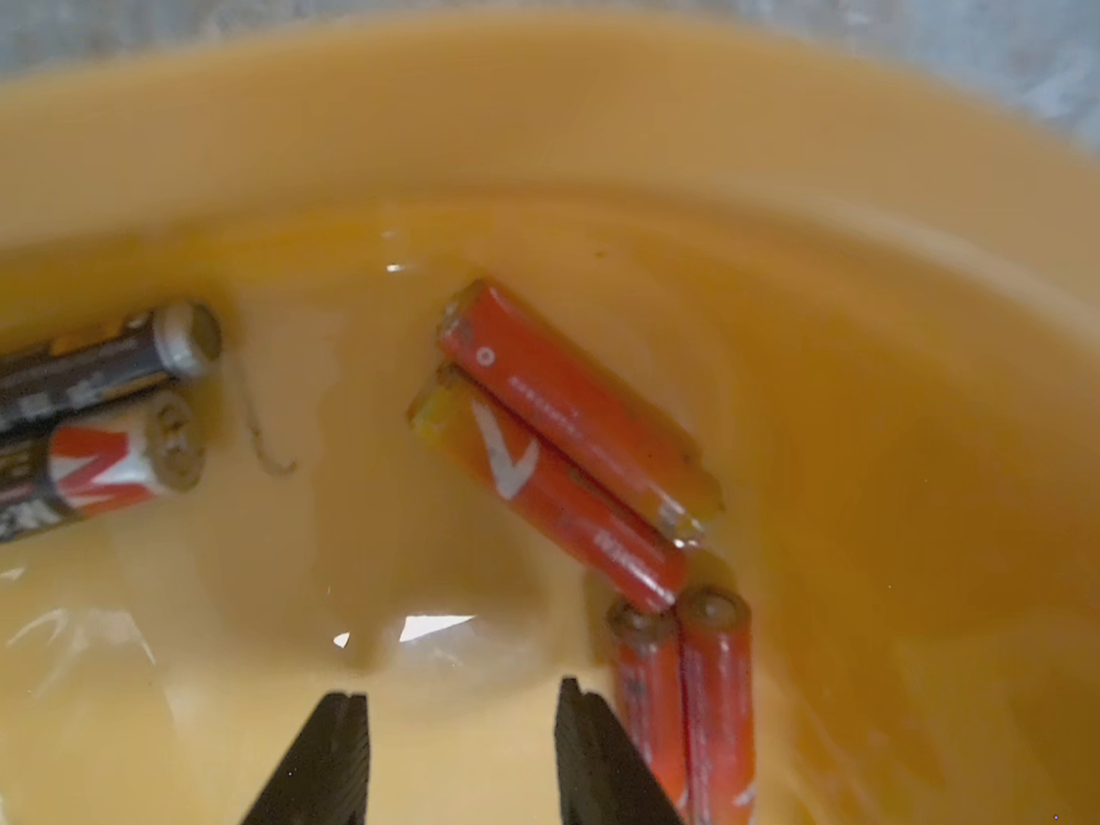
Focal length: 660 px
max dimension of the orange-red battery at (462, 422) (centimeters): 4.3
